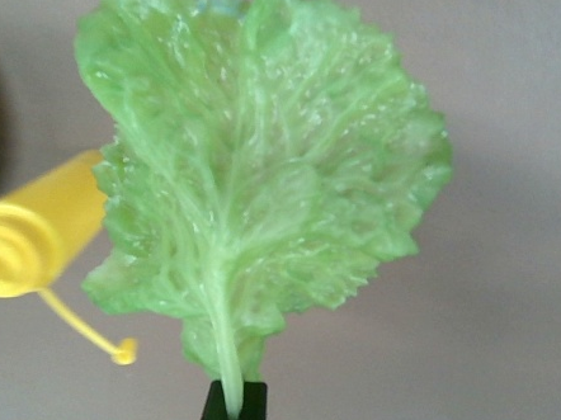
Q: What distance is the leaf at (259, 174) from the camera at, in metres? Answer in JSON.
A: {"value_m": 0.156}
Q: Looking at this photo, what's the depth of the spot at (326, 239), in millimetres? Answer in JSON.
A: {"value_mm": 164}
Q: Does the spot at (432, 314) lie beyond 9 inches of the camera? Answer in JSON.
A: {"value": true}
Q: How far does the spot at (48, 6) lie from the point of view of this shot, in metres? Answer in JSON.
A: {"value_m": 0.314}
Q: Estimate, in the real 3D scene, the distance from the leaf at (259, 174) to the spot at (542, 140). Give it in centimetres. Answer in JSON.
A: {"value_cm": 26.9}
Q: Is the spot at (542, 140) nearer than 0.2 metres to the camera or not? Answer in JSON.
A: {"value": false}
